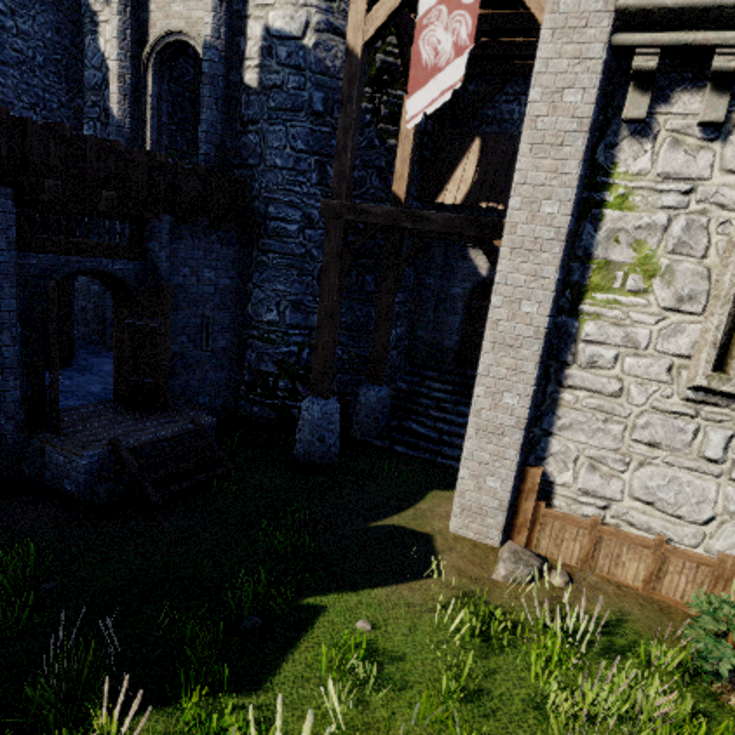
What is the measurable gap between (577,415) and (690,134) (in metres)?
4.36

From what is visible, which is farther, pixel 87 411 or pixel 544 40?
pixel 87 411

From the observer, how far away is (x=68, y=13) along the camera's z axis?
16.9 m

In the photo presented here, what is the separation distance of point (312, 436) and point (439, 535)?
3.74 meters

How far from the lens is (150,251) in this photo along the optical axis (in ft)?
38.7

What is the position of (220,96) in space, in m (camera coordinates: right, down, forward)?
(-3.34, -6.15, 13.81)

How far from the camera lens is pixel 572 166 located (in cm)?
832

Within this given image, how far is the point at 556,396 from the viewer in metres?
9.20

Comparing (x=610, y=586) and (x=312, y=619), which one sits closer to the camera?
(x=312, y=619)

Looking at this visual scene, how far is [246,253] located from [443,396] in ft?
20.5

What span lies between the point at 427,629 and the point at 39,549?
18.1 ft

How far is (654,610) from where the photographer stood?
8104mm

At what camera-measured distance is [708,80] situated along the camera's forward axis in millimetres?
7855

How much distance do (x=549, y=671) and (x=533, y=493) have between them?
10.7 feet

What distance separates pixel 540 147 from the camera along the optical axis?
8.51 m

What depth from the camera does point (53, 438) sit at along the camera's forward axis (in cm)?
976

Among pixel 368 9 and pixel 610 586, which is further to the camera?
pixel 368 9

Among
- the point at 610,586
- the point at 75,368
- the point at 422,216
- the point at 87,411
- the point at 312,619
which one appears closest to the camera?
the point at 312,619

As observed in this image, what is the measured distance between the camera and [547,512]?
30.3ft

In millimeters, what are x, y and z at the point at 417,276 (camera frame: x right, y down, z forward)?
(1487, -2547, 16376)

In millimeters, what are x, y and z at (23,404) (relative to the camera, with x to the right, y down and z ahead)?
(-5931, 716, 10038)

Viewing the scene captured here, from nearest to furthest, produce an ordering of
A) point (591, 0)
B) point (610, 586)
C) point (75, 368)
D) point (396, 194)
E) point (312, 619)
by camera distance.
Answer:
1. point (312, 619)
2. point (591, 0)
3. point (610, 586)
4. point (396, 194)
5. point (75, 368)

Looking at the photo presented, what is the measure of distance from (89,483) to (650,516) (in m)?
9.28
